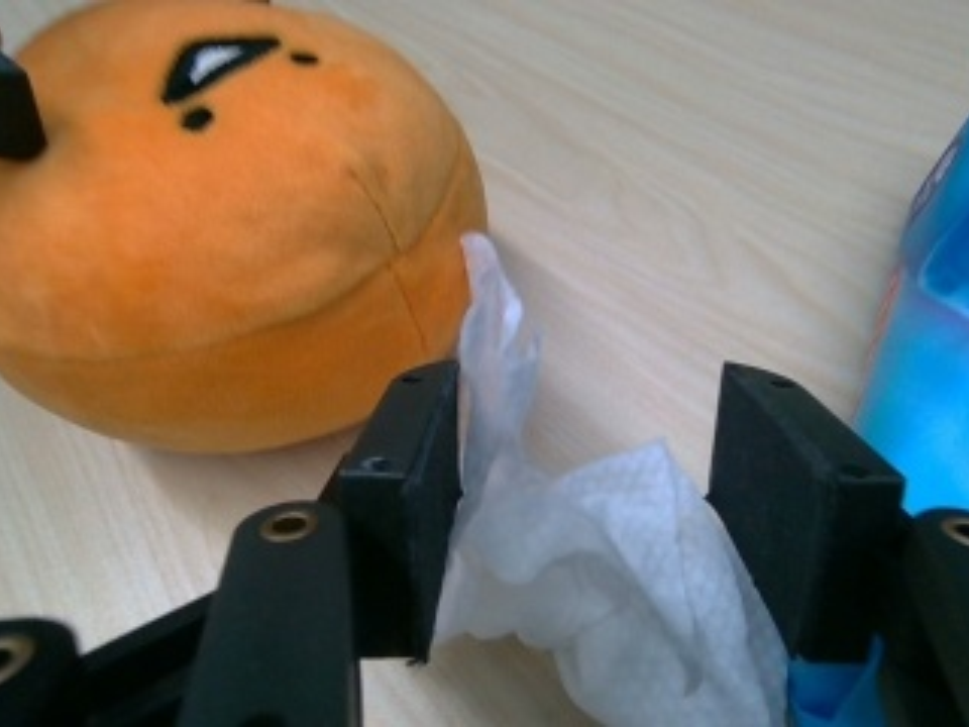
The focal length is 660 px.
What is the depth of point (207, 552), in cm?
17.2
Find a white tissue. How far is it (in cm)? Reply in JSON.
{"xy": [598, 567], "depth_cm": 10.9}
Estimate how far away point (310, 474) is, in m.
0.185
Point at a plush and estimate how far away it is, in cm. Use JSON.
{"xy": [204, 268], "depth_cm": 12.3}
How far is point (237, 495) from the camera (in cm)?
18.2
